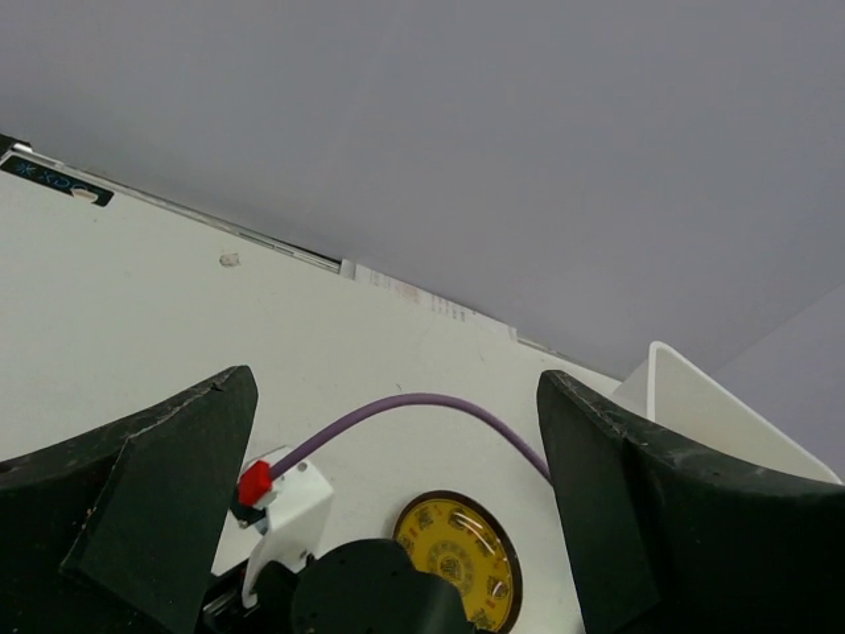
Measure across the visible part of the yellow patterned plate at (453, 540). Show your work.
Physical span ~ 14.8 cm
Edges: (412, 500), (519, 605)
Span in the image = sqrt((519 - 412)**2 + (605 - 500)**2) = 150 px
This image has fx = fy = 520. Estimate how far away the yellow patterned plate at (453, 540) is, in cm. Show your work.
Depth = focal length * physical span / span in the image = 520 * 14.8 / 150 = 51.3 cm
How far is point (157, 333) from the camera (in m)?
0.535
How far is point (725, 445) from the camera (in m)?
0.747
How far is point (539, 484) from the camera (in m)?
0.659
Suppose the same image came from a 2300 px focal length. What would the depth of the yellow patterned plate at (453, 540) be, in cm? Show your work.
Depth = focal length * physical span / span in the image = 2300 * 14.8 / 150 = 226.9 cm
